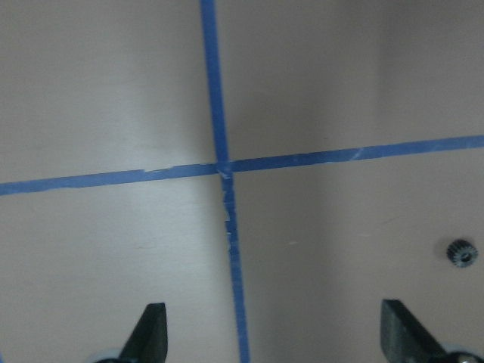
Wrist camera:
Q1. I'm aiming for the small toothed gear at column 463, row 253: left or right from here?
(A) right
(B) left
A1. (A)

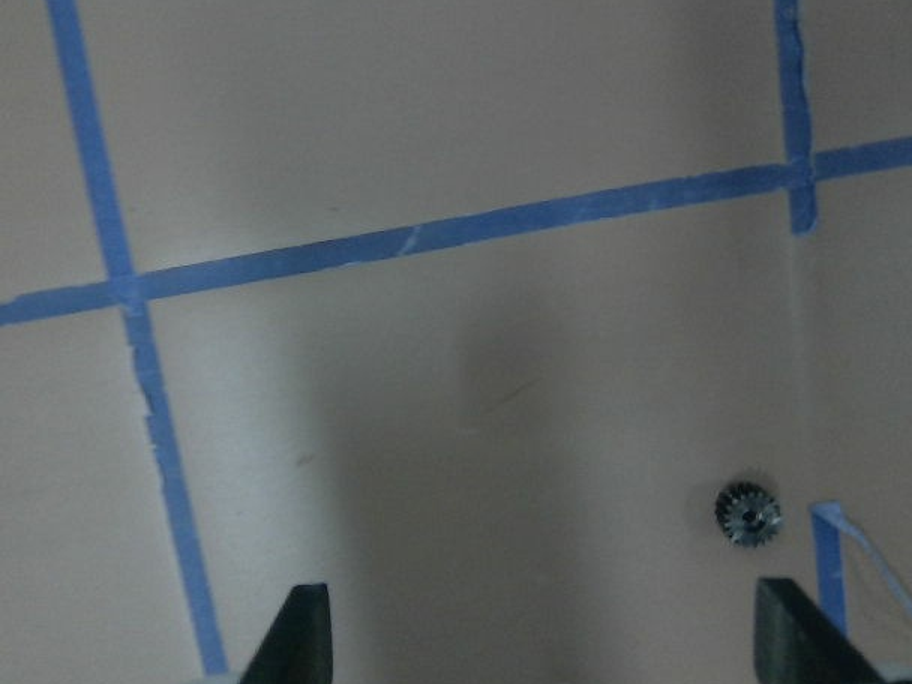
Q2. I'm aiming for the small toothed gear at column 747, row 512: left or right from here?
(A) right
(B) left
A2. (A)

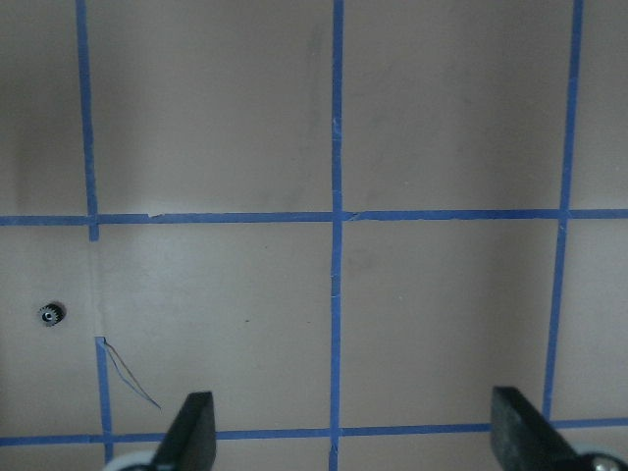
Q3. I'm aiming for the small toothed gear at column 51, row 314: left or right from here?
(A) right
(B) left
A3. (B)

